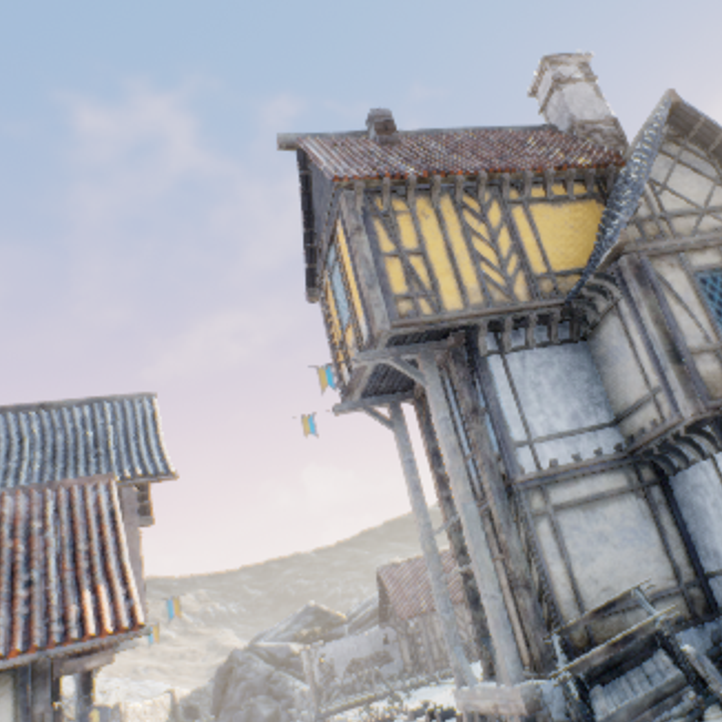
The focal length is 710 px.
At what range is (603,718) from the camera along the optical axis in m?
8.74

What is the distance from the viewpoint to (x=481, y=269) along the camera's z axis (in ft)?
43.8

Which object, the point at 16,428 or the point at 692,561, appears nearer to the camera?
the point at 692,561

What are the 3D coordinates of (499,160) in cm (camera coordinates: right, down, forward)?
(303, -435, 1462)

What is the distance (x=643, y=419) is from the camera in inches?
483

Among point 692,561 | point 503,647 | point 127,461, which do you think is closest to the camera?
point 503,647

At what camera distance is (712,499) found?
38.3 ft

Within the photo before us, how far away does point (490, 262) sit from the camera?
13399 mm

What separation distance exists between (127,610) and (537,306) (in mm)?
8429

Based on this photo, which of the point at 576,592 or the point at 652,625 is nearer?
the point at 652,625

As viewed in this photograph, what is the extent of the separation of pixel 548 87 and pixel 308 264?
8.08 meters

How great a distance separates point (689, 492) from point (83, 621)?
9.99m

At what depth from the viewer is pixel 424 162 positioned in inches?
566

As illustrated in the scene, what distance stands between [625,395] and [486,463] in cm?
289

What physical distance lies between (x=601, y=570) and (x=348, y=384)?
6.07 metres

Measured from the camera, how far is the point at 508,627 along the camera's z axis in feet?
38.3

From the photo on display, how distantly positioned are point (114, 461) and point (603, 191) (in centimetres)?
1318

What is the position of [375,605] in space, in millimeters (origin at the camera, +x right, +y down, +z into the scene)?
(1684, 19310, 59983)

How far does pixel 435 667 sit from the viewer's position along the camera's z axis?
3894 centimetres

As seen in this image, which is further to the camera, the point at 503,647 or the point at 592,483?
the point at 592,483

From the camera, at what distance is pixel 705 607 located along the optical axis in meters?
12.1

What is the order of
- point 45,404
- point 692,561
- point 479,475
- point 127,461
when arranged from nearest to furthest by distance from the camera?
point 692,561 → point 479,475 → point 127,461 → point 45,404

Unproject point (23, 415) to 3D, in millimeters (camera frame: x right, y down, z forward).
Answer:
(-8447, 1224, 19768)
